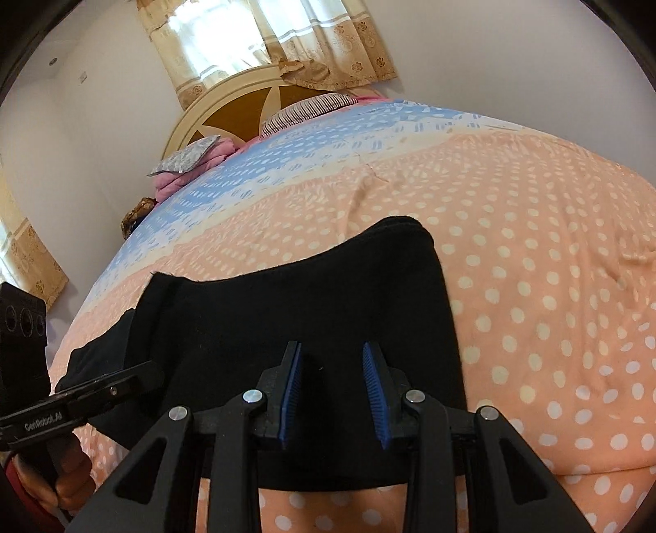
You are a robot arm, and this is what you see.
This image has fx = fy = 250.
I want to know how far the spot at pixel (529, 323) is from the camera. No need to be exact. Reply in plain English. -> Depth: 11cm.
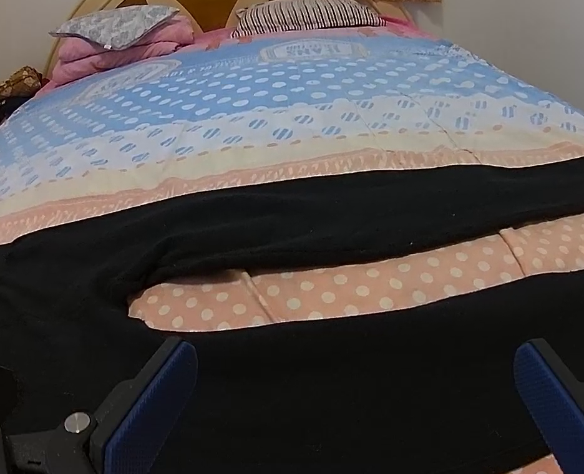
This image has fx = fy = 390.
I want to know how far the spot at pixel (226, 192) is from the camera. No need to be exact. Reply in plain English. -> Depth: 39cm.
